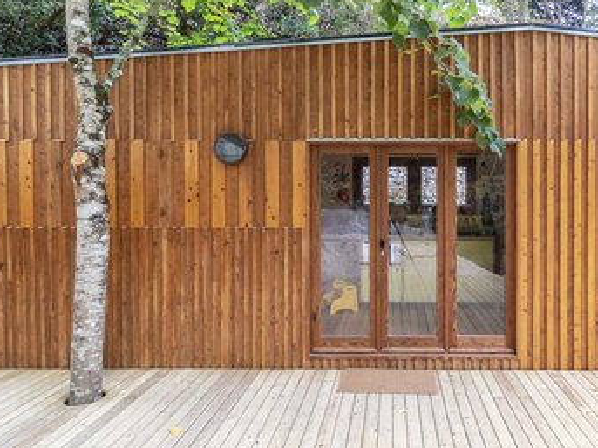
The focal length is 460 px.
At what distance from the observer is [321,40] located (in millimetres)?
3799

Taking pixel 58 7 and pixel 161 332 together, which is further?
pixel 58 7

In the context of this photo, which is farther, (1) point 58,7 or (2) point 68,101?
(1) point 58,7

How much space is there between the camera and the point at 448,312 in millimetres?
3795

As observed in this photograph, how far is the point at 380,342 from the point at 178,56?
299cm

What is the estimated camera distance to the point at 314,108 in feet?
12.6

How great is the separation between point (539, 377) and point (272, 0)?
3.95m

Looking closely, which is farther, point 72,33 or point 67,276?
point 67,276

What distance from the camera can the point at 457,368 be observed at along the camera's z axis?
3.73 meters

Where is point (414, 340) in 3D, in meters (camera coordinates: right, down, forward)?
(1.01, 1.00, 3.87)

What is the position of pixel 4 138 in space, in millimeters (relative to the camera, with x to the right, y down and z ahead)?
(-2434, -752, 4400)

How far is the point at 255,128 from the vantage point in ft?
13.0

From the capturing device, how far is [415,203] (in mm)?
3812

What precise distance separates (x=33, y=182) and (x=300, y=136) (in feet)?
7.57

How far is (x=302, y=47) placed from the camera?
3849mm

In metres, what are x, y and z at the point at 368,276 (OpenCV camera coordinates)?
(0.63, 0.45, 3.94)

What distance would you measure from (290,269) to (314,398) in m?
1.06

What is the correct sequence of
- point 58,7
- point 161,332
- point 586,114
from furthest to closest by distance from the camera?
1. point 58,7
2. point 161,332
3. point 586,114

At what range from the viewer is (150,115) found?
13.6ft

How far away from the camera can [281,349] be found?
4045 mm

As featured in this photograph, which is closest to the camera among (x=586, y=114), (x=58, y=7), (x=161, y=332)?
(x=586, y=114)

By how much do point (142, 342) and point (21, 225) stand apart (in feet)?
4.69

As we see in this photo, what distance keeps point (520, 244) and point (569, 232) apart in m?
0.43
